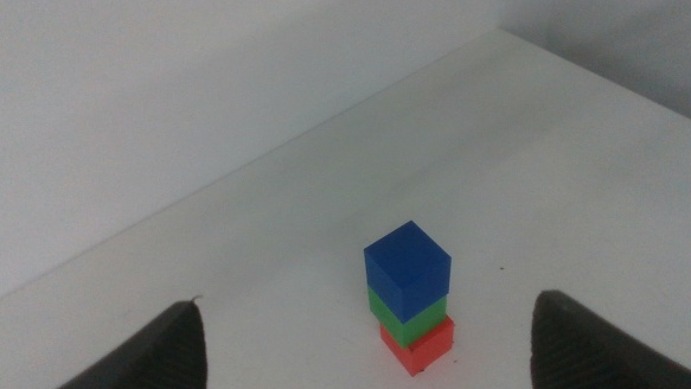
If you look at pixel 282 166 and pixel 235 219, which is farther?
pixel 282 166

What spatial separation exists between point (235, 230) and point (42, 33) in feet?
0.946

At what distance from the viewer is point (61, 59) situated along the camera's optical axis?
525 mm

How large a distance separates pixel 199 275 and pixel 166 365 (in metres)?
0.548

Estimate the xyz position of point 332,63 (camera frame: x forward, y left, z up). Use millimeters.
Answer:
(734, 18, 179)

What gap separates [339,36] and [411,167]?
0.200m

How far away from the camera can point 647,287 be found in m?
0.536

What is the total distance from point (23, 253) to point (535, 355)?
64.9 centimetres

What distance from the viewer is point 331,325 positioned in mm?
556

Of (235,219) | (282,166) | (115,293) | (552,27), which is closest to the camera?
(115,293)

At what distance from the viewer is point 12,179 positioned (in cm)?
56.4

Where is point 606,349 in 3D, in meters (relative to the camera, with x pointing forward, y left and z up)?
(0.087, -0.043, -0.025)

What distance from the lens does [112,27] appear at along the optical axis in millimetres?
536

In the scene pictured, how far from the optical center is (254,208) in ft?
2.240

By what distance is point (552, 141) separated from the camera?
0.689 meters

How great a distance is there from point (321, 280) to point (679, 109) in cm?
67.8

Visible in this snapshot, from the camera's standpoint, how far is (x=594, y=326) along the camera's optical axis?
0.095m

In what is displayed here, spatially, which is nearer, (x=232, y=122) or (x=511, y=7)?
(x=232, y=122)

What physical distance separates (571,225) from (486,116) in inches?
8.23

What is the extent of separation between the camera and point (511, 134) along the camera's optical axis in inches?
27.88

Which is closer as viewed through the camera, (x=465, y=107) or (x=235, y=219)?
(x=235, y=219)

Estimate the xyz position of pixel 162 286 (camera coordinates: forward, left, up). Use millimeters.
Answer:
(620, 209, -105)

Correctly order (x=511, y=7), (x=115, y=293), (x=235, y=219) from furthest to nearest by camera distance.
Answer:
(x=511, y=7)
(x=235, y=219)
(x=115, y=293)
